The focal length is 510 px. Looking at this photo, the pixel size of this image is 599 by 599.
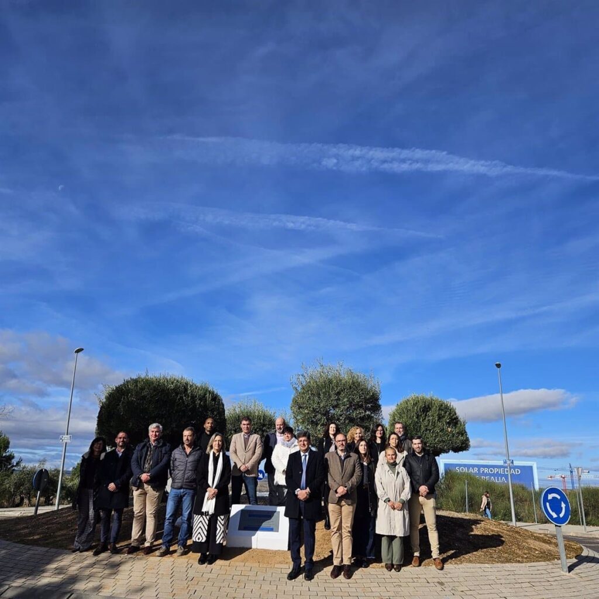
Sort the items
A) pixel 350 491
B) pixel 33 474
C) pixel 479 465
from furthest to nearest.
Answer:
pixel 479 465 > pixel 33 474 > pixel 350 491

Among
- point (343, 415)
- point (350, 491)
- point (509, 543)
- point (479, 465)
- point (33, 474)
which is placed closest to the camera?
point (350, 491)

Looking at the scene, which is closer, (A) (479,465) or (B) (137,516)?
(B) (137,516)

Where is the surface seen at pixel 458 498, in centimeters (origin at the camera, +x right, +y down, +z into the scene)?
(833, 1045, 2655)

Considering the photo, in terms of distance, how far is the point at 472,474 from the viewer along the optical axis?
102 feet

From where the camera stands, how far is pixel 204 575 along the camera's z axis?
7.45 metres

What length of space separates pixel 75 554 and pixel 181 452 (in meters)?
2.40

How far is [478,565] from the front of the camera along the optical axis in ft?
28.0

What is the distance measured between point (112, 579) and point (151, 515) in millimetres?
1429

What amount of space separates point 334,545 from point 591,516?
2715cm

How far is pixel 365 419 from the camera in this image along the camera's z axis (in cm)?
1902

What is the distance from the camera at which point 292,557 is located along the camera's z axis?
7.66 meters

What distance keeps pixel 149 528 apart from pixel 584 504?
28780 millimetres

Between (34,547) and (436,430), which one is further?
(436,430)

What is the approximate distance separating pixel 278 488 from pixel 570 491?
27.0 meters

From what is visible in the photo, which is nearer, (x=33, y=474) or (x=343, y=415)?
(x=343, y=415)

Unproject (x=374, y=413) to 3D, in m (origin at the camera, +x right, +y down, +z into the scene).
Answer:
(2.87, 4.37, 19.44)

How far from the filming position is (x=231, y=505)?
9.41 metres

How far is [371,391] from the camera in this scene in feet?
63.5

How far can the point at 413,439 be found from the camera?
8.97m

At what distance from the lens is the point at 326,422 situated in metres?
18.8

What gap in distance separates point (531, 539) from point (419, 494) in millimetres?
4498

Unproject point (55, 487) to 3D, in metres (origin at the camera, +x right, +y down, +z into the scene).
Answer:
(-12.31, 9.48, 25.50)
